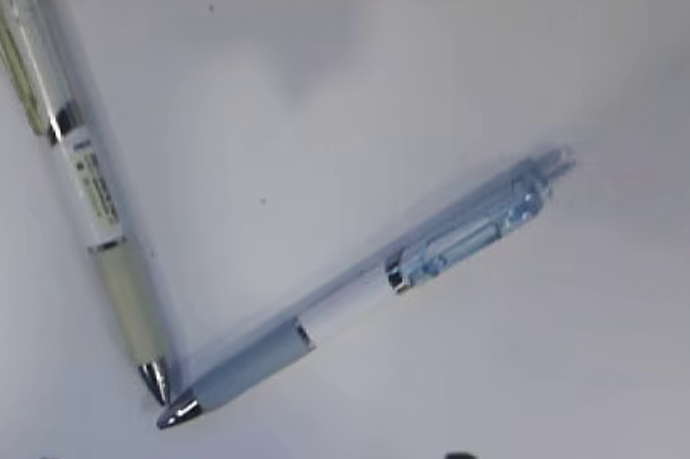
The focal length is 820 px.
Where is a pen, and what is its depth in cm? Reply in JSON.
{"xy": [509, 200], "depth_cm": 24.2}
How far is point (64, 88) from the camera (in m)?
0.230
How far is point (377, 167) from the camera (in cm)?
24.5
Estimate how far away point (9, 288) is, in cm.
25.3
